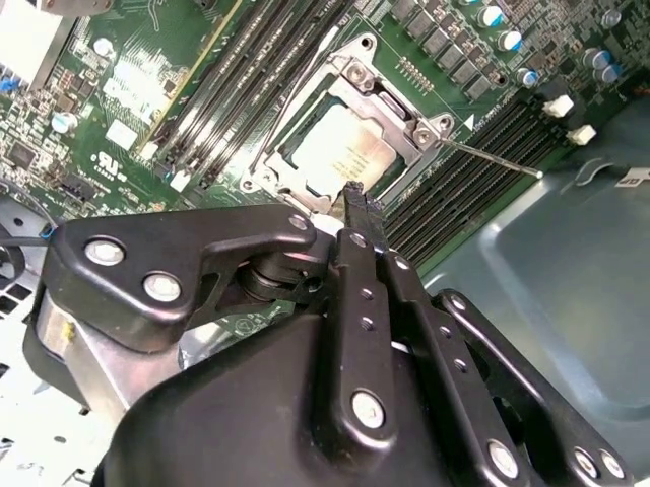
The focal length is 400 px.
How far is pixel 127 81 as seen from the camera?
0.196m

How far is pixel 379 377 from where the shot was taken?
0.228 ft

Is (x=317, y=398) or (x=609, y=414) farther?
(x=609, y=414)

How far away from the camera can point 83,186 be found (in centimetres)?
22.2

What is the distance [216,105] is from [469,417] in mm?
179

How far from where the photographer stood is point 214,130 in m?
0.204

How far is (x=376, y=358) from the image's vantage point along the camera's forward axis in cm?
7.4

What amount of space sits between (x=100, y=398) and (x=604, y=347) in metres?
0.161

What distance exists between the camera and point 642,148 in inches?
7.14

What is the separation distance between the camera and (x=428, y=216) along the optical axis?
229mm

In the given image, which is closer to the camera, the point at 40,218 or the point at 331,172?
the point at 331,172

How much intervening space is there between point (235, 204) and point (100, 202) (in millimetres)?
77

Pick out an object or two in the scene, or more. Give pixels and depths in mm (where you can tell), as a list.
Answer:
- thin wire lever (493, 158)
- cpu (339, 156): 206 mm

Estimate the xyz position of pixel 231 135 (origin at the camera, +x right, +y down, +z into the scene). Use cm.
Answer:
(-4.7, -5.4, 20.6)

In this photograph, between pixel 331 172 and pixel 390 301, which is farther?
pixel 331 172

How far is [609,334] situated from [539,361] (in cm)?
2.7

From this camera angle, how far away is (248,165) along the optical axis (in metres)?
0.216

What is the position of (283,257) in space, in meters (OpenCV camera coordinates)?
(-0.010, 0.004, 0.106)
